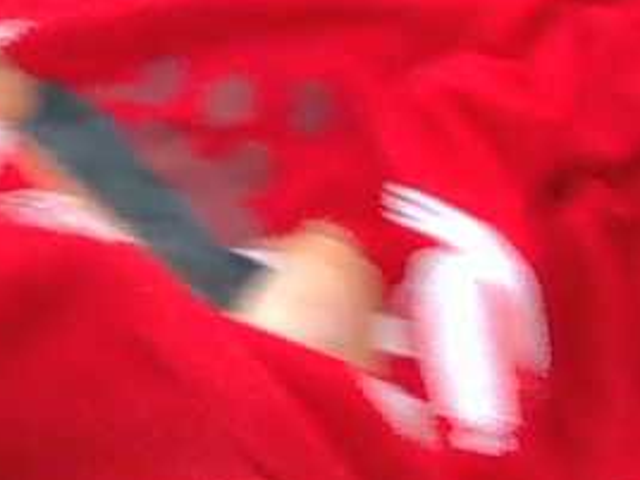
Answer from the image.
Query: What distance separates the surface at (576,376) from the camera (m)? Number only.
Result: 0.228
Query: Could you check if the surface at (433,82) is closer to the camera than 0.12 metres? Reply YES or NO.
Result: NO
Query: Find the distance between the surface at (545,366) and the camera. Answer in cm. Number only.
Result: 23.0
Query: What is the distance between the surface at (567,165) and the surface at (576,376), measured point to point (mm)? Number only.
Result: 49
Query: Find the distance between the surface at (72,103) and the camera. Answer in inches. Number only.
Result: 12.8
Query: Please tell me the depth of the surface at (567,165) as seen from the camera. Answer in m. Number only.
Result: 0.227
